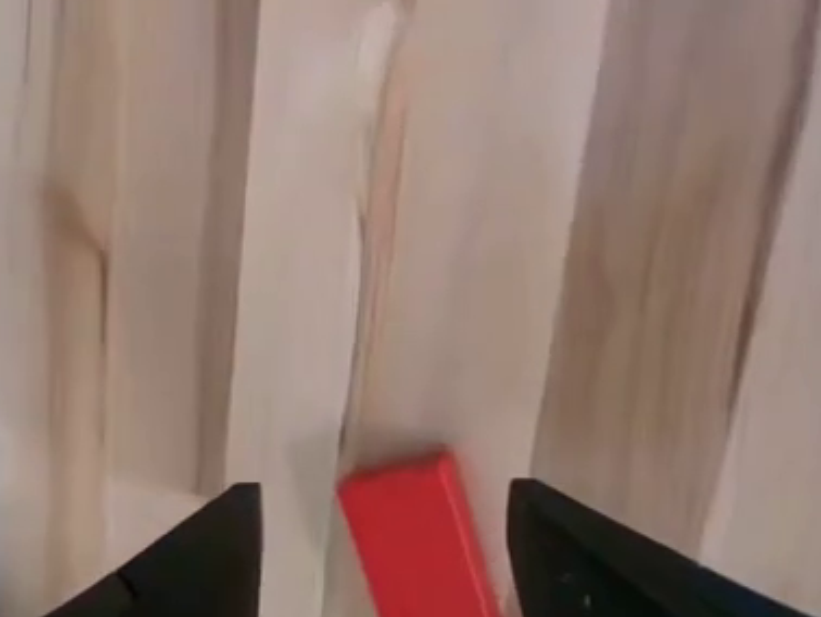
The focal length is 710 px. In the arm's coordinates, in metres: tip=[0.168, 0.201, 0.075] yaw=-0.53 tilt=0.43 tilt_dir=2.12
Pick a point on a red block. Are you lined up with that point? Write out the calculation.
Red block: at (424, 565)
Going straight down, the gripper lands at: (494, 404)
Error right in the picture ≈ -0.015 m
Error up in the picture ≈ -0.044 m
Picture right, in the arm's axes = (cos(yaw), sin(yaw)) = (cos(-0.53), sin(-0.53)) = (0.863, -0.506)
Picture up, in the arm's axes = (-sin(yaw), cos(yaw)) = (0.506, 0.863)
Move = error right * picture right + error up * picture up = -0.015 * (0.863, -0.506) + (-0.044) * (0.506, 0.863) = (-0.035, -0.030) m
New position = tip + move = (0.168, 0.201) + (-0.035, -0.030) = (0.133, 0.171) m
Length of the move = sqrt((-0.035)^2 + (-0.030)^2) = 0.046 m
Lined up (within 0.02 m)? 0.046 >= 0.02, so no
